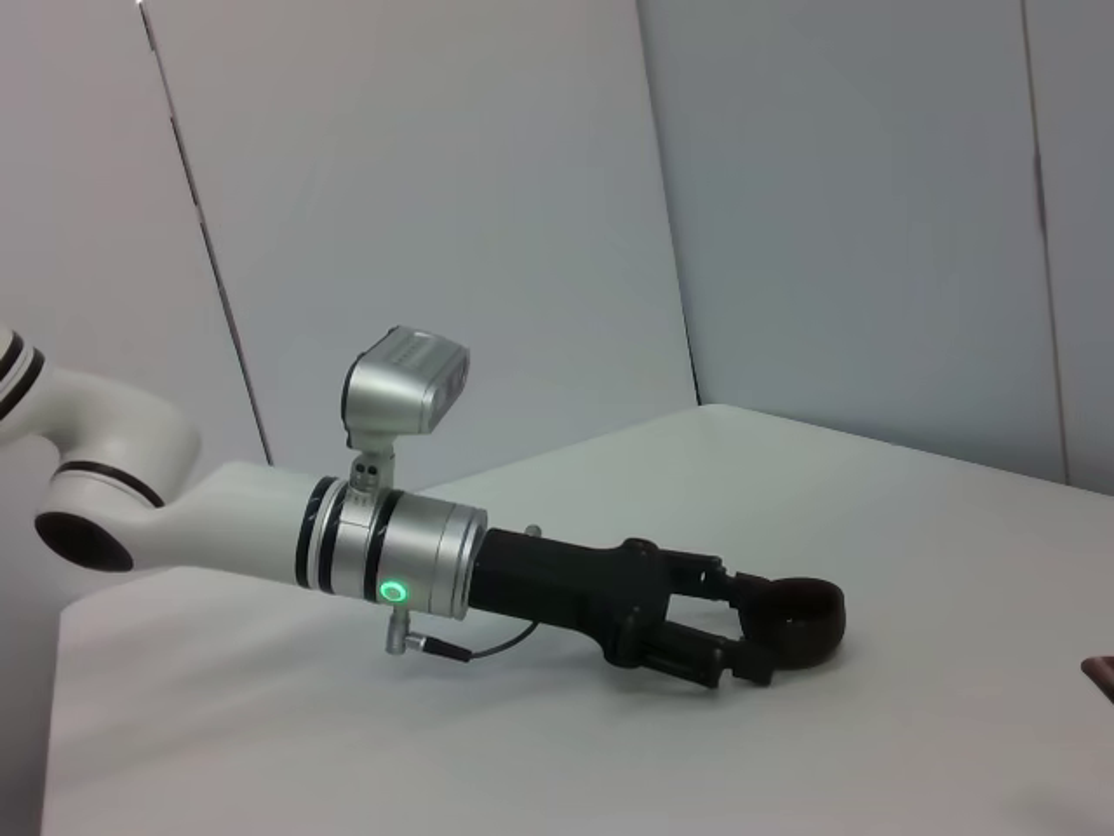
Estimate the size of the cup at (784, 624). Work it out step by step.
True size: about 5.1 cm
Edges: (740, 624), (845, 624)
Size in the image = 845 - 740 = 105 px
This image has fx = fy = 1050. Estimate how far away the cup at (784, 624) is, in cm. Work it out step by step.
Depth = focal length * true size / size in the image = 1050 * 5.1 / 105 = 51.0 cm
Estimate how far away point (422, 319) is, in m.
0.895
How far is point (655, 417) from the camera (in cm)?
101.0
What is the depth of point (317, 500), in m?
0.512
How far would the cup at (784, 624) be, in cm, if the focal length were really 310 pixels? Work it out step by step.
Depth = focal length * true size / size in the image = 310 * 5.1 / 105 = 15.1 cm
